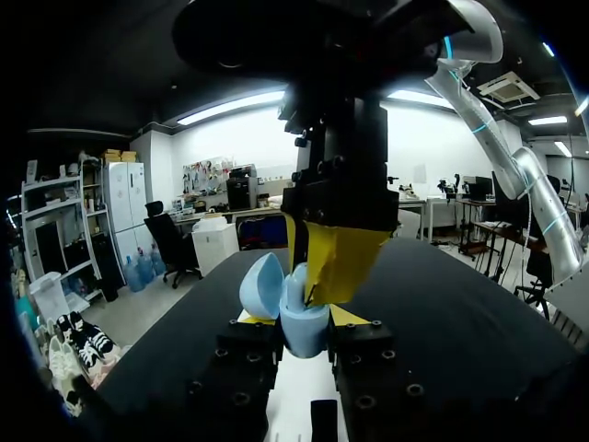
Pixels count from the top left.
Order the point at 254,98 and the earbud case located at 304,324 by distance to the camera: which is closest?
That would be the earbud case located at 304,324.
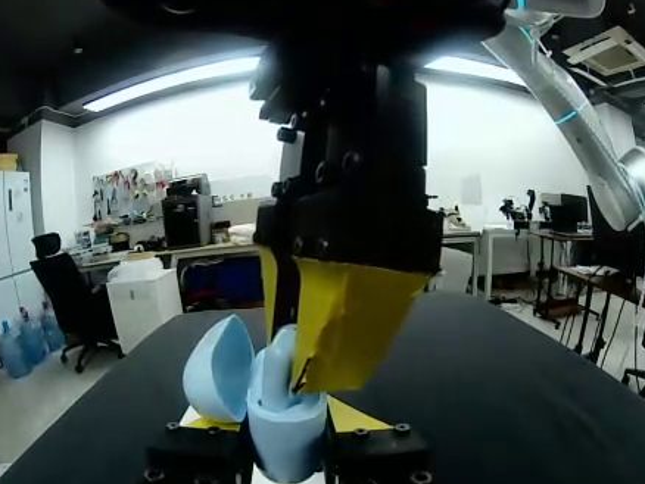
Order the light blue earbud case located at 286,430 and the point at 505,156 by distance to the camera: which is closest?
That would be the light blue earbud case located at 286,430.
